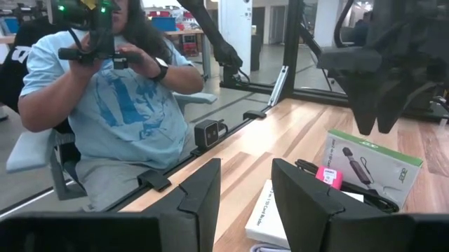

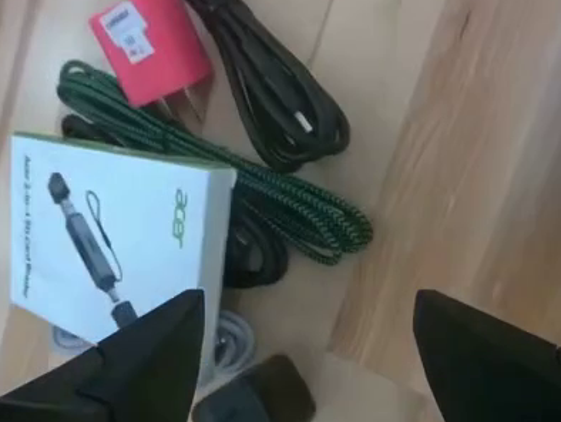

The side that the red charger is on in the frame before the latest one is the right.
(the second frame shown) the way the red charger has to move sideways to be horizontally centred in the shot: right.
